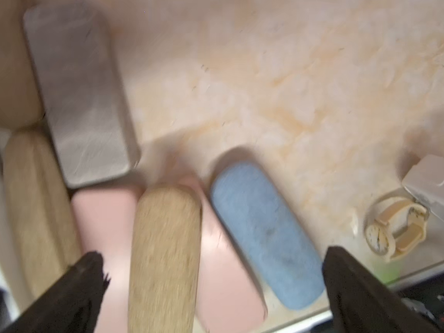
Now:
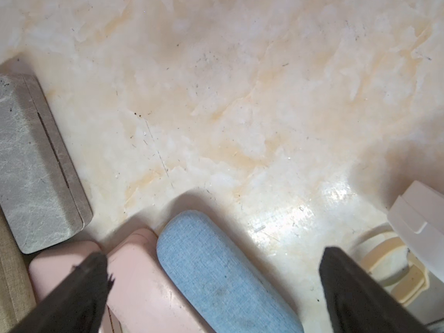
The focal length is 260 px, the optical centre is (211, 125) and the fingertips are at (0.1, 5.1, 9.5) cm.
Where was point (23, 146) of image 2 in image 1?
[94, 74]
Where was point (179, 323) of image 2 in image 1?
[222, 262]
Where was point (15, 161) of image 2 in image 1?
[81, 87]
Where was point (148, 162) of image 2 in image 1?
[207, 113]
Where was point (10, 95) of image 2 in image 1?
[89, 19]
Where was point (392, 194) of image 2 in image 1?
[404, 166]
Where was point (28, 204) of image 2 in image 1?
[87, 132]
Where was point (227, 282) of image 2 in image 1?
[276, 224]
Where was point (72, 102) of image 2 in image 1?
[139, 44]
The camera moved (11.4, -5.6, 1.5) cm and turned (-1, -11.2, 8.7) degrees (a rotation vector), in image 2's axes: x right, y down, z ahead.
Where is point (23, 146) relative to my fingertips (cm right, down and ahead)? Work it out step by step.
In image 1: (94, 74)
Lens distortion: small
With the camera's turn undone = (94, 74) rotated by (1, 11.2, -8.7) degrees = (144, 86)
Shift in x = 144 - 23 = 121 px
Pixels from centre = 144 - 211 = -67 px
Depth = (focal length * move right - pixels from centre * move ahead) / shift = (260 * 11.4 - (-67) * 1.5) / 121 = (2964 - (-100.5)) / 121 = 3064.5 / 121 = 25.3 cm
Right of the camera: about -18.4 cm
Down from the camera: about 1.9 cm
From the fingertips = (right, down, depth) - fingertips = (-18.4, 1.9, 25.3) - (0.1, 5.1, 9.5) = (-18.5, -3.2, 15.8) cm
If I closed now, would that point be between the fingertips? no
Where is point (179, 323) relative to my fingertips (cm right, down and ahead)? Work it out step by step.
In image 1: (222, 262)
Lens distortion: small
With the camera's turn undone = (222, 262) rotated by (1, 11.2, -8.7) degrees = (295, 254)
Shift in x = 295 - 179 = 116 px
Pixels from centre = 295 - 211 = 84 px
Depth = (focal length * move right - pixels from centre * move ahead) / shift = (260 * 11.4 - 84 * 1.5) / 116 = (2964 - 126) / 116 = 2838 / 116 = 24.5 cm
Right of the camera: about -3.1 cm
Down from the camera: about 17.5 cm
From the fingertips = (right, down, depth) - fingertips = (-3.1, 17.5, 24.5) - (0.1, 5.1, 9.5) = (-3.2, 12.4, 15.0) cm
If I closed now, would that point be between the fingertips? no
